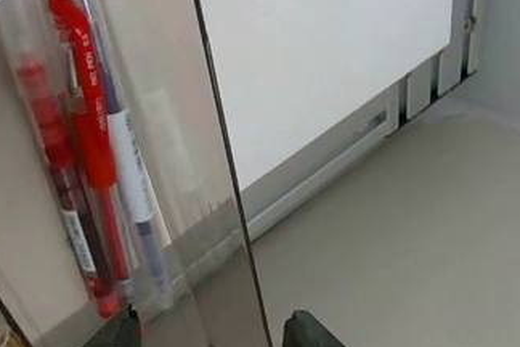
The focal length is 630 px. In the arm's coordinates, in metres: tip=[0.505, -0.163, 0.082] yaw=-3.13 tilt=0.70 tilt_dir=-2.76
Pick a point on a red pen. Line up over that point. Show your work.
Red pen: pixel (89, 113)
Spot straight below the gripper: (36, 170)
Error right in the picture ≈ 0.018 m
Error up in the picture ≈ 0.017 m
Picture right, in the arm's axes = (cos(yaw), sin(yaw)) = (cos(-3.13), sin(-3.13)) = (-1.000, -0.012)
Picture up, in the arm's axes = (-sin(yaw), cos(yaw)) = (0.012, -1.000)
Move = error right × picture right + error up × picture up = 0.018 × (-1.000, -0.012) + 0.017 × (0.012, -1.000) = (-0.018, -0.017) m
Target = tip + move = (0.505, -0.163) + (-0.018, -0.017) = (0.487, -0.180) m
Distance to move = √((-0.018)² + (-0.017)²) = 0.025 m
Lined up before the move (within 0.02 m)? 0.025 ≥ 0.02, so no
